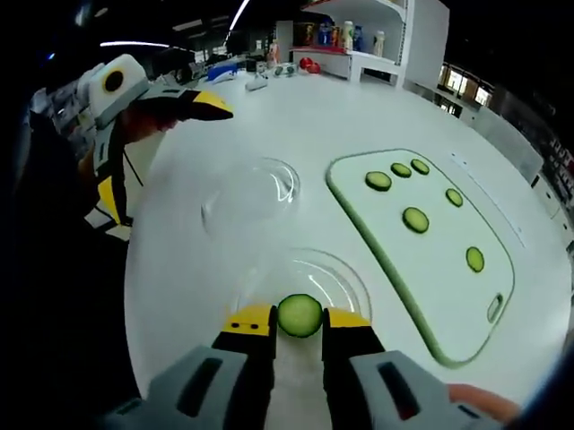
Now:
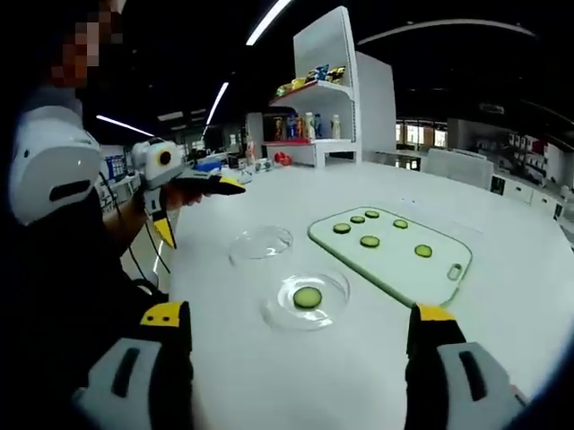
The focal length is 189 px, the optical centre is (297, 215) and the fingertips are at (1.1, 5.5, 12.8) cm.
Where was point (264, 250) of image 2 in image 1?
[256, 200]
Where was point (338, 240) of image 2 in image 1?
[370, 203]
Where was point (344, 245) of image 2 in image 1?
[378, 217]
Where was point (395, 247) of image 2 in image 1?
[445, 241]
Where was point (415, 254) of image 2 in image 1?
[465, 263]
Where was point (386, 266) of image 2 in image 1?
[428, 275]
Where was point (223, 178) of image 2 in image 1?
[200, 96]
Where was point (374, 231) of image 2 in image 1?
[421, 201]
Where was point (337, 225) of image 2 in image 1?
[372, 173]
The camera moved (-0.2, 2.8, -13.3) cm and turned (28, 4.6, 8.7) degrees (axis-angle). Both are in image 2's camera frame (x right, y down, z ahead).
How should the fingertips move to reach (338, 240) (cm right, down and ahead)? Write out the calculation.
In image 1: (370, 203)
Lens distortion: small
With the camera's turn undone = (370, 203) rotated by (-28, -4.6, -8.7) degrees = (362, 288)
Shift in y = 288 - 240 = 48 px
Pixels from centre = 288 - 215 = 73 px
Depth = (focal length · move down - pixels from centre · move ahead) / shift = (189 · 2.8 - 73 · (-13.3)) / 48 = (529.2 - (-970.9)) / 48 = 1500.1 / 48 = 31.3 cm
Right of the camera ≈ 6.9 cm
Down from the camera ≈ 4.2 cm
From the fingertips = (right, down, depth) - fingertips = (6.9, 4.2, 31.3) - (1.1, 5.5, 12.8) = (5.8, -1.3, 18.5) cm
Is that point where the fingertips would close? no
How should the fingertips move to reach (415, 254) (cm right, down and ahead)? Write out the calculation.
In image 1: (465, 263)
Lens distortion: noticeable, but triangulation still works here
With the camera's turn undone = (465, 263) rotated by (-28, -4.6, -8.7) degrees = (489, 343)
Shift in y = 343 - 254 = 89 px
Pixels from centre = 343 - 215 = 128 px
Depth = (focal length · move down - pixels from centre · move ahead) / shift = (189 · 2.8 - 128 · (-13.3)) / 89 = (529.2 - (-1702.4)) / 89 = 2231.6 / 89 = 25.1 cm
Right of the camera ≈ 18.5 cm
Down from the camera ≈ 6.2 cm
From the fingertips = (right, down, depth) - fingertips = (18.5, 6.2, 25.1) - (1.1, 5.5, 12.8) = (17.4, 0.7, 12.3) cm
Is that point where the fingertips would close? no
